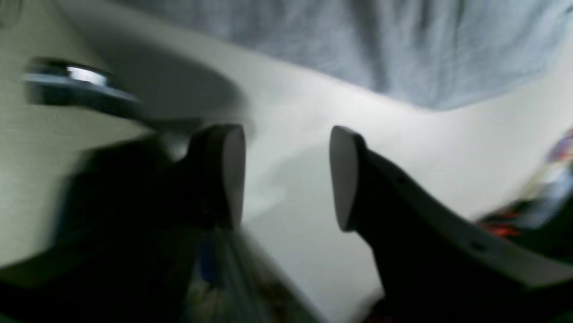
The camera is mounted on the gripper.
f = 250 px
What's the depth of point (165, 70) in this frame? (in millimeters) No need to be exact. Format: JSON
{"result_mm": 102}
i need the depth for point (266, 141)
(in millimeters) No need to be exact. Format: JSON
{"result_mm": 142}
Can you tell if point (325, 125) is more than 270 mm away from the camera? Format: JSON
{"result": false}
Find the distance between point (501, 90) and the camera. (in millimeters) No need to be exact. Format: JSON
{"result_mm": 241}
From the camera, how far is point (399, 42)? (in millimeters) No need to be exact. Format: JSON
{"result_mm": 147}
